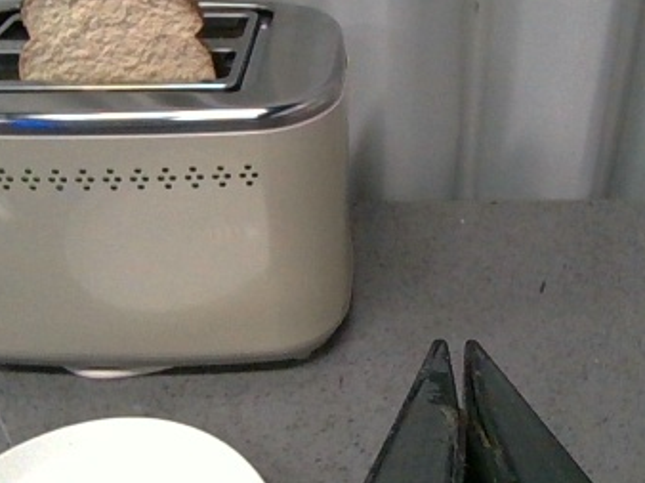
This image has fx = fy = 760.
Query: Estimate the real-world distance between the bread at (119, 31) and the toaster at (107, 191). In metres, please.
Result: ~0.084 metres
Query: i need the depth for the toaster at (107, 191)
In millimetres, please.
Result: ~384 millimetres
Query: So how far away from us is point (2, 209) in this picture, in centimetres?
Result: ~39.4 centimetres
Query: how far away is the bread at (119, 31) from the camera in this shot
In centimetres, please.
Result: ~39.3 centimetres
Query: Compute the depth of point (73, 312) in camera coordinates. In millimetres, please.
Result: ~440 millimetres
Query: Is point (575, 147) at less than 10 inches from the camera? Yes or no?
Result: no
